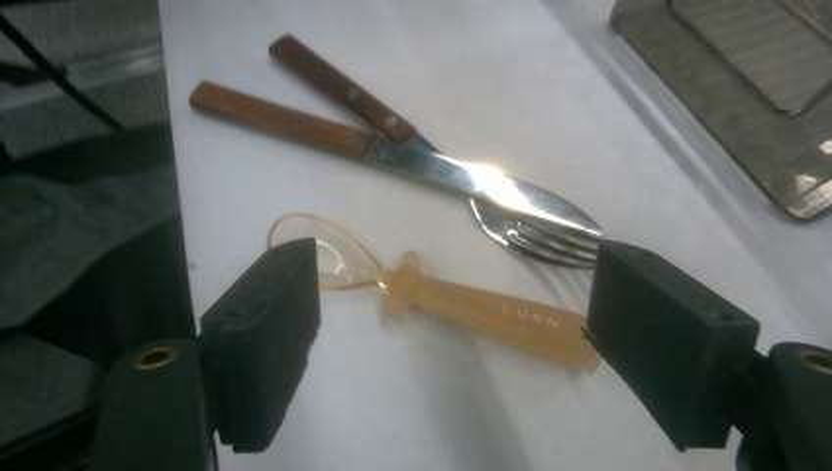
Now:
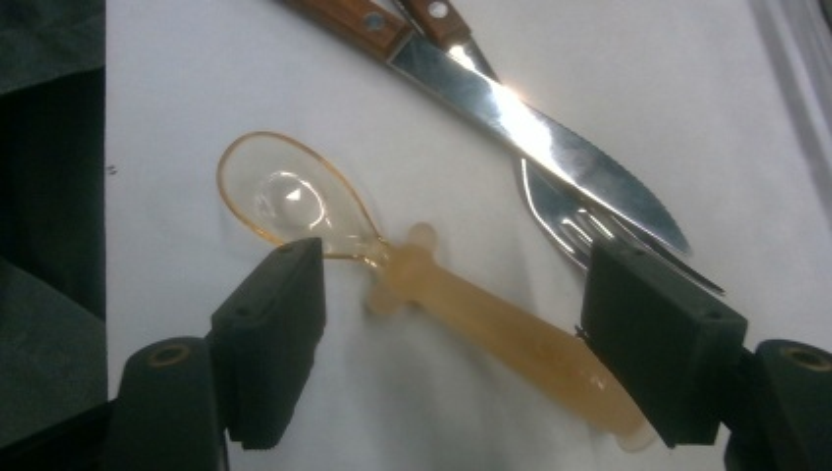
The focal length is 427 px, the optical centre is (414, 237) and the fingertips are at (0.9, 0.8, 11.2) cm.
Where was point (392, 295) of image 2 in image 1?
[397, 303]
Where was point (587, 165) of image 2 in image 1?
[516, 192]
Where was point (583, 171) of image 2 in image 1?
[514, 196]
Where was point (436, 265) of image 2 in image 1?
[424, 276]
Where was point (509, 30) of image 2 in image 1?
[442, 122]
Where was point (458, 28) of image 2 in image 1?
[407, 128]
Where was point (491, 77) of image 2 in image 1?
[436, 152]
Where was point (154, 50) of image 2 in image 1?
[211, 187]
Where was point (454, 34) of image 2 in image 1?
[405, 132]
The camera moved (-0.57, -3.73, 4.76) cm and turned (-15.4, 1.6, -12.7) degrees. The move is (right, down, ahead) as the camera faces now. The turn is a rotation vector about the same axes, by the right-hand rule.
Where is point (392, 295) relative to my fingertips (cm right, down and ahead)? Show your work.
In image 1: (397, 303)
Lens distortion: small
Corrected for the turn = (397, 303) rotated by (15.4, -1.6, 12.7) degrees = (384, 182)
Parallax in y = 182 - 295 = -113 px
Pixels from centre = 182 - 237 = -55 px
Depth = (focal length * move down - pixels from centre * move ahead) / parallax = (427 * (-3.73) - (-55) * 4.76) / (-113) = (-1592.71 - (-261.8)) / (-113) = -1330.91 / (-113) = 11.8 cm
Right of the camera = (x - centre x) * depth / focal length = (392 - 414) * 11.8 / 427 = -0.6 cm
Down from the camera = (y - centre y) * depth / focal length = (295 - 237) * 11.8 / 427 = 1.6 cm
From the fingertips = (right, down, depth) - fingertips = (-0.6, 1.6, 11.8) - (0.9, 0.8, 11.2) = (-1.5, 0.8, 0.6) cm
Would closing now pinch that exact spot? yes
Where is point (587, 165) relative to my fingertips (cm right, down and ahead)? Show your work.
In image 1: (516, 192)
Lens distortion: small
Corrected for the turn = (516, 192) rotated by (15.4, -1.6, 12.7) degrees = (530, 96)
Parallax in y = 96 - 165 = -69 px
Pixels from centre = 96 - 237 = -141 px
Depth = (focal length * move down - pixels from centre * move ahead) / parallax = (427 * (-3.73) - (-141) * 4.76) / (-69) = (-1592.71 - (-671.16)) / (-69) = -921.55 / (-69) = 13.4 cm
Right of the camera = (x - centre x) * depth / focal length = (587 - 414) * 13.4 / 427 = 5.4 cm
Down from the camera = (y - centre y) * depth / focal length = (165 - 237) * 13.4 / 427 = -2.3 cm
From the fingertips = (right, down, depth) - fingertips = (5.4, -2.3, 13.4) - (0.9, 0.8, 11.2) = (4.5, -3.1, 2.2) cm
Would closing now pinch that exact spot? no
